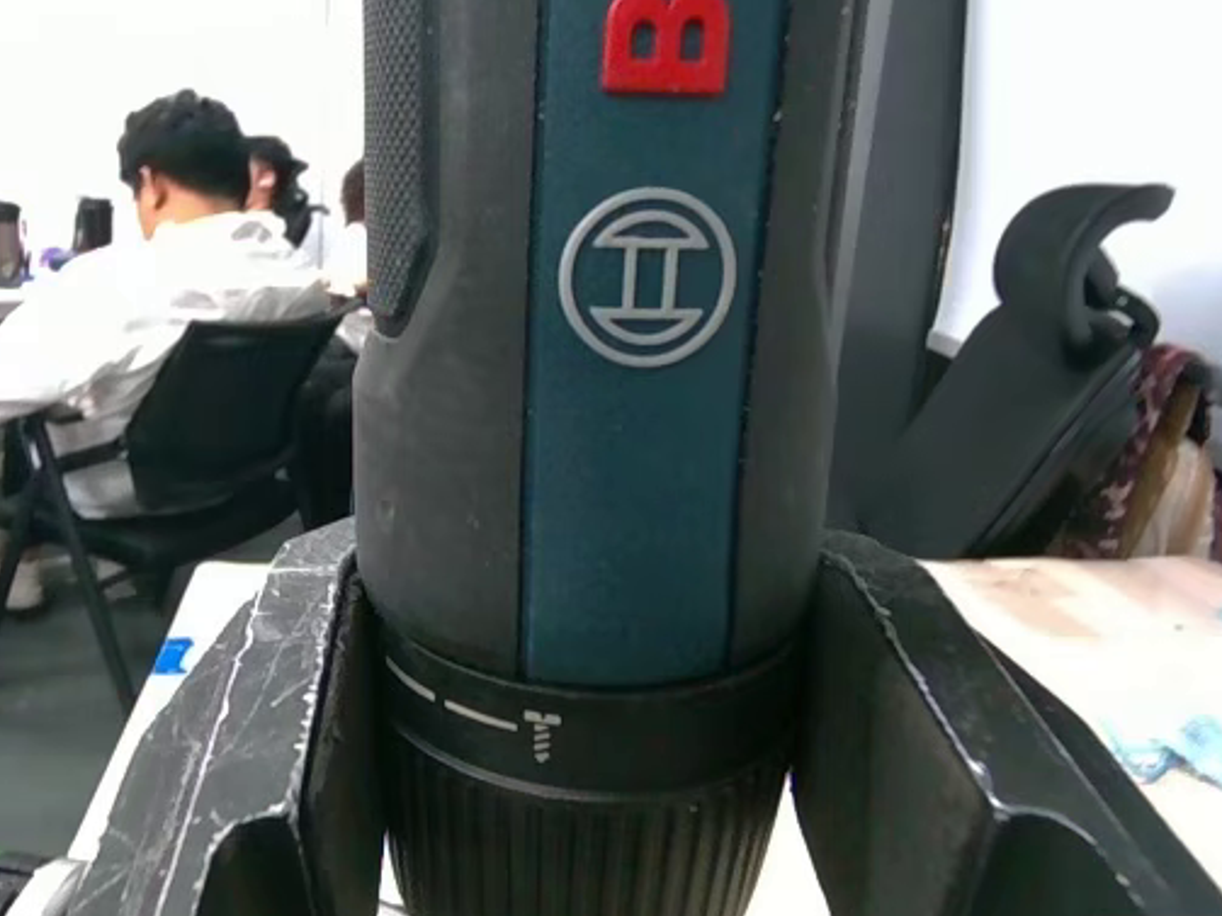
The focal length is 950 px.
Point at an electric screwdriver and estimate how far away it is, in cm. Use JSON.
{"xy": [593, 394], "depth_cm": 6.4}
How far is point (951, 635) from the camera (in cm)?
6.8
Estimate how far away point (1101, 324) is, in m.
0.832
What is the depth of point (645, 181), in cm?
6.1
